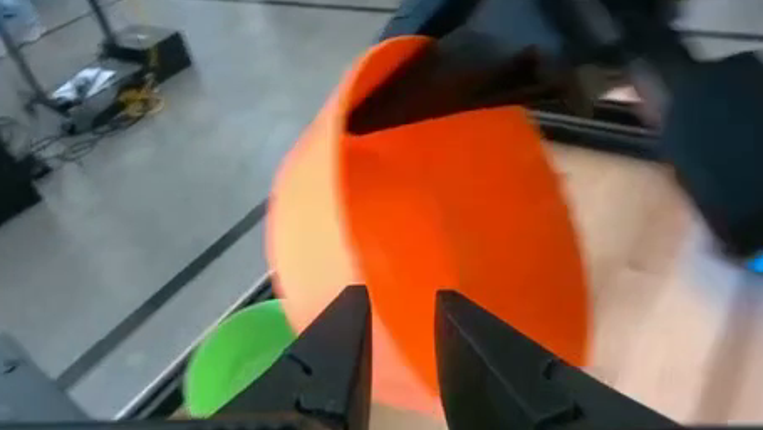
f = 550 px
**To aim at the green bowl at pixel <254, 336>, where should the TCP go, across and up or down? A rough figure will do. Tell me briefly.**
The offset is 4 in left and 7 in down.

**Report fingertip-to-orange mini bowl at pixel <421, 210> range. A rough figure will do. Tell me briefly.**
4 in in a straight line.

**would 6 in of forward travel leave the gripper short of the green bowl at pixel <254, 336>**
Yes

